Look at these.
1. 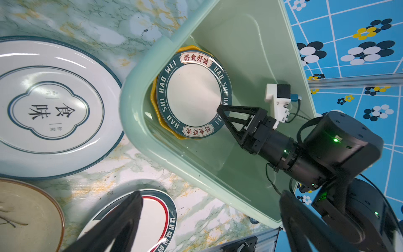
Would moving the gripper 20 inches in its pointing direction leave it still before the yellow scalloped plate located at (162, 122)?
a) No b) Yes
a
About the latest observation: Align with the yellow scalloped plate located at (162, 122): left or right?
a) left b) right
a
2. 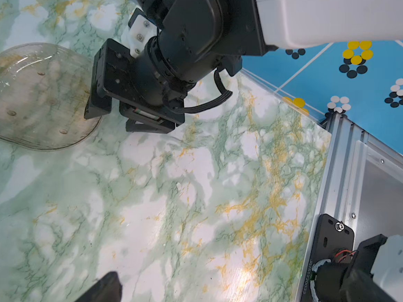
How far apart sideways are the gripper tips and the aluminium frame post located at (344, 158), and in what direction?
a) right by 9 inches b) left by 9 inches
a
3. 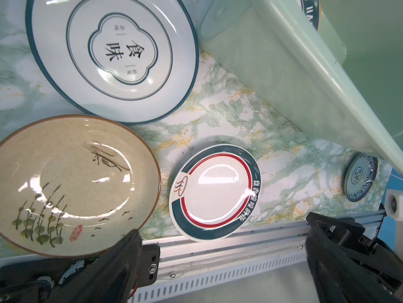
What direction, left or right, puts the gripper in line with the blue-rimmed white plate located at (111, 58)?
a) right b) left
b
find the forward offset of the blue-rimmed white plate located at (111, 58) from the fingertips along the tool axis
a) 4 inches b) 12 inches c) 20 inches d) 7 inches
d
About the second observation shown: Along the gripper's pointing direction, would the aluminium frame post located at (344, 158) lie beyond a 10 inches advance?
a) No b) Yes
b
